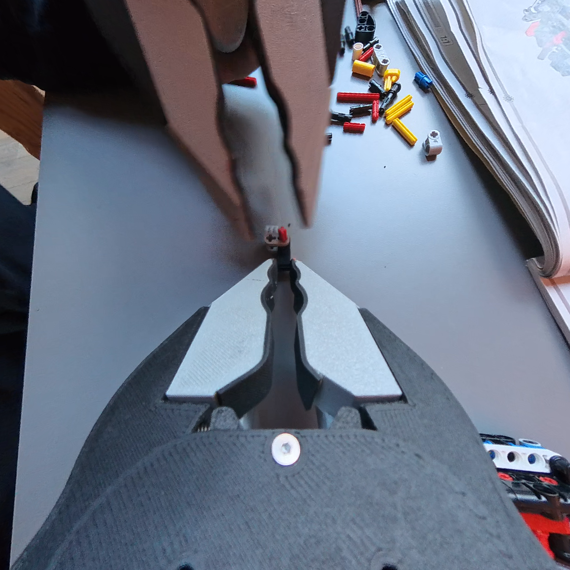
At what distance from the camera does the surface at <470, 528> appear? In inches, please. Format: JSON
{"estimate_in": 1.6}

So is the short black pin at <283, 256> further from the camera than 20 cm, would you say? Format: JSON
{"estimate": false}

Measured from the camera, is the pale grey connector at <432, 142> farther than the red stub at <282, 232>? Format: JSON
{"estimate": true}

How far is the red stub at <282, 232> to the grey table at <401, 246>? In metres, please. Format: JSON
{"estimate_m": 0.077}

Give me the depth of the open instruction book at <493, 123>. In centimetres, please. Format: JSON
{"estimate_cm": 14.9}

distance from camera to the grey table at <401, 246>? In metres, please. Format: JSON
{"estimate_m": 0.152}

